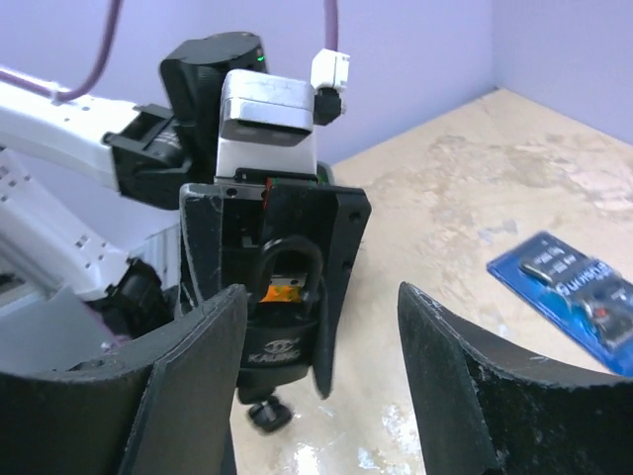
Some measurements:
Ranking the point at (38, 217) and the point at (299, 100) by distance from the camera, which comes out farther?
The point at (38, 217).
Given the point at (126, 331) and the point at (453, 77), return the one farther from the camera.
The point at (453, 77).
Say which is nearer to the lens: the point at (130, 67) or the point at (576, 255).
The point at (576, 255).
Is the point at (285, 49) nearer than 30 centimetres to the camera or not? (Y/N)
N.
